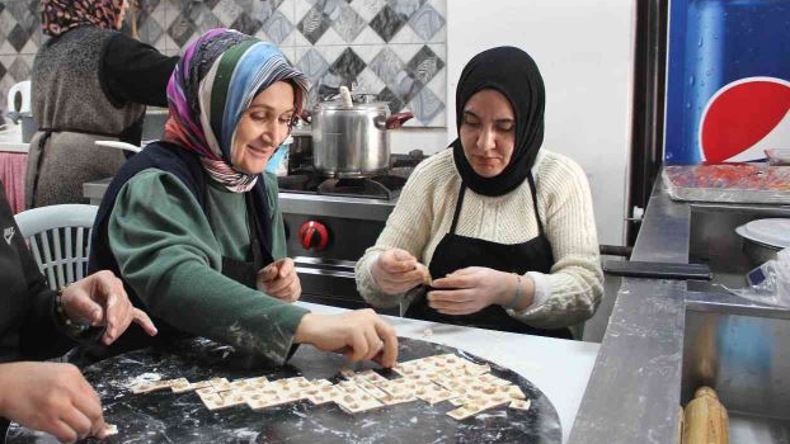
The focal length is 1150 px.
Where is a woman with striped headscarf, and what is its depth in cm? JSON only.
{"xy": [221, 211], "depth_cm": 231.9}
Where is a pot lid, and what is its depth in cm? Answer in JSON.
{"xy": [356, 105], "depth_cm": 337.1}
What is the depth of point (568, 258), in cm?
259.3
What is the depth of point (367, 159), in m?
3.41
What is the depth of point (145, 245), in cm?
206.9
